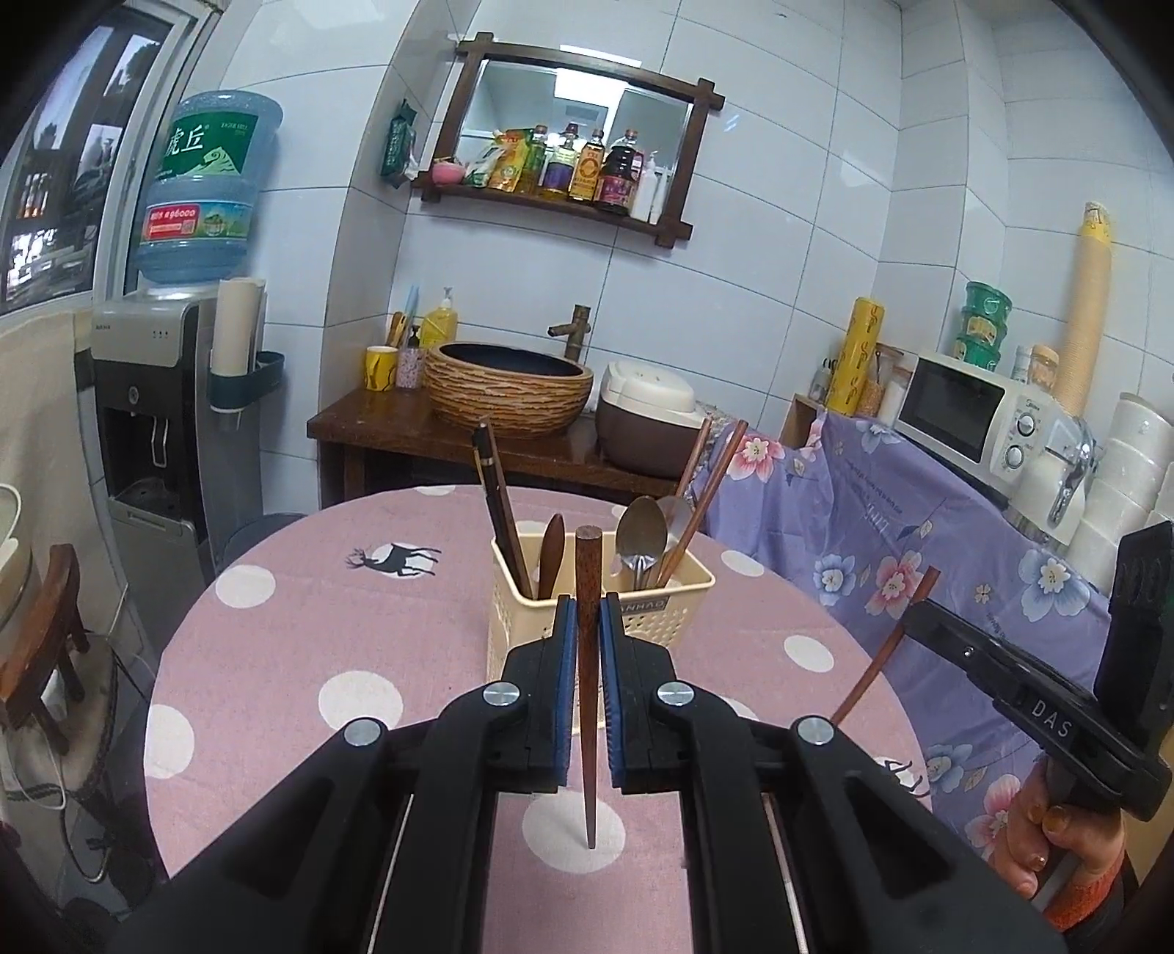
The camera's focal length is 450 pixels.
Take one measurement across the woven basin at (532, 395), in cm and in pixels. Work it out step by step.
Actual size ≈ 34.2 cm
Edge pixels: (425, 377), (584, 404)
Size in the image = √((584 - 425)² + (404 - 377)²) = 161 px
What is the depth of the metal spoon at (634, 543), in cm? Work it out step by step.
Actual size ≈ 3.6 cm
Edge pixels: (615, 543), (665, 543)
Size in the image = 665 - 615 = 50 px
Depth = focal length · actual size / size in the image = 450 · 3.6 / 50 = 32.4 cm
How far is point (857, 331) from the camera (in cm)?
106.4
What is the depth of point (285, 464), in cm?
86.7
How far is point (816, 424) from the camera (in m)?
1.158
